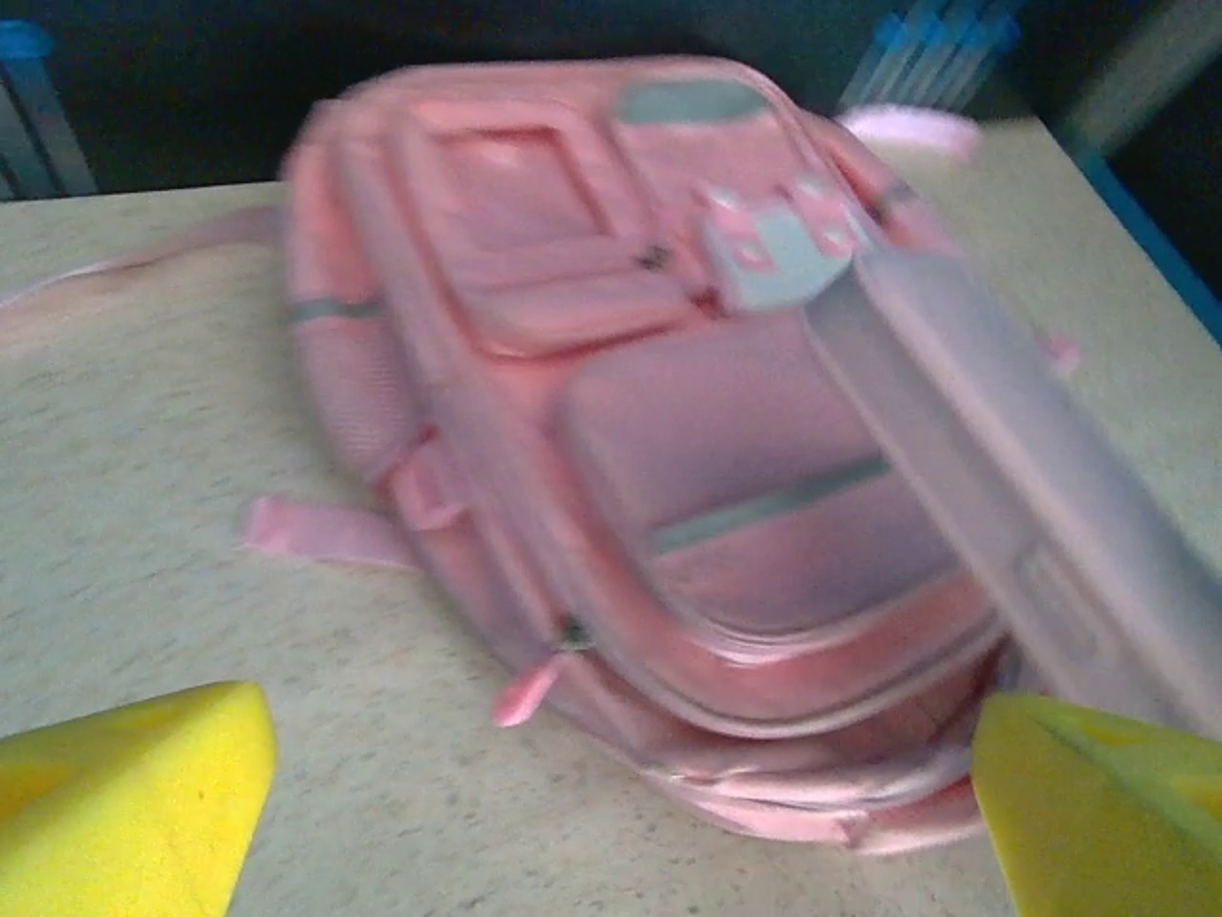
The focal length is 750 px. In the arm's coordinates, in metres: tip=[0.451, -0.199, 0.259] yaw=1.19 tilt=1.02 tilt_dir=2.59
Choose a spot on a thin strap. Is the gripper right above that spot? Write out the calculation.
Thin strap: pixel (316, 530)
Spot straight below the gripper: (460, 832)
Gap right in the picture ≈ -0.079 m
Gap up in the picture ≈ 0.121 m
Picture right, in the arm's axes = (cos(yaw), sin(yaw)) = (cos(1.19), sin(1.19)) = (0.372, 0.928)
Picture up, in the arm's axes = (-sin(yaw), cos(yaw)) = (-0.928, 0.372)
Move = gap right × picture right + gap up × picture up = -0.079 × (0.372, 0.928) + 0.121 × (-0.928, 0.372) = (-0.142, -0.028) m
New position = tip + move = (0.451, -0.199) + (-0.142, -0.028) = (0.309, -0.227) m
Length of the move = √((-0.142)² + (-0.028)²) = 0.145 m
Lined up (within 0.02 m)? 0.145 ≥ 0.02, so no
